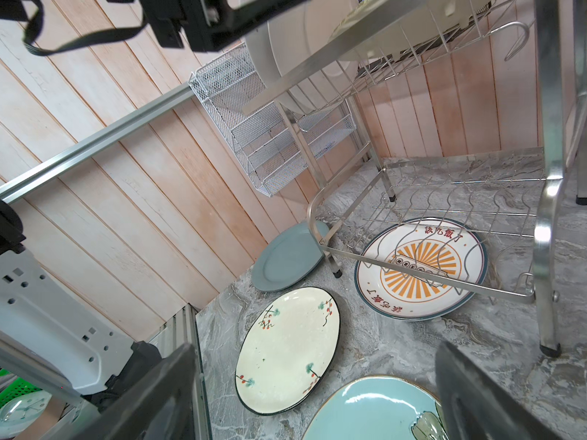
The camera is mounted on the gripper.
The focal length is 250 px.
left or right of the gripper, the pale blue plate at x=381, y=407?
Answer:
right
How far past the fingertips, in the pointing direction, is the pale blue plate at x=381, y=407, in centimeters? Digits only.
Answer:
10.1
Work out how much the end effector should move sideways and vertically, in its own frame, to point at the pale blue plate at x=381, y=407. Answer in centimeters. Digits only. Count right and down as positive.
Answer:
(7.3, 22.3)
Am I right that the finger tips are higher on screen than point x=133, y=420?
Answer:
yes
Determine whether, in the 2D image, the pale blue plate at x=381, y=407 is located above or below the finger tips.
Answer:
below
